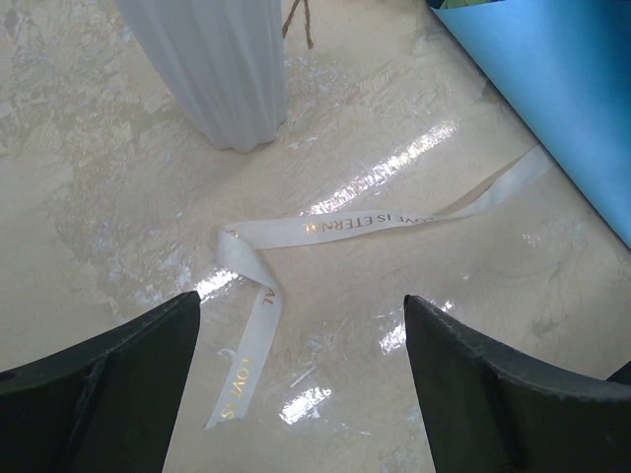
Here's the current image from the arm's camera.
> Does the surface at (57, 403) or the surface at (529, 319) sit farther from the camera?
Looks like the surface at (529, 319).
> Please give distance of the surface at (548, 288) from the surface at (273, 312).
Roughly 24.4 centimeters in a straight line.
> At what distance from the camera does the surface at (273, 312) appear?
Roughly 32.2 centimeters.
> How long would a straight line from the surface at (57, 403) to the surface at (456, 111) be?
The distance is about 36.1 centimeters.
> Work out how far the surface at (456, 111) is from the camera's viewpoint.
Approximately 35.0 centimeters.
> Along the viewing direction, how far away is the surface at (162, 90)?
Around 33.5 centimeters.
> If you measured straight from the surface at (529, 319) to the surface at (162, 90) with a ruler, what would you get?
Somewhere around 38.2 centimeters.
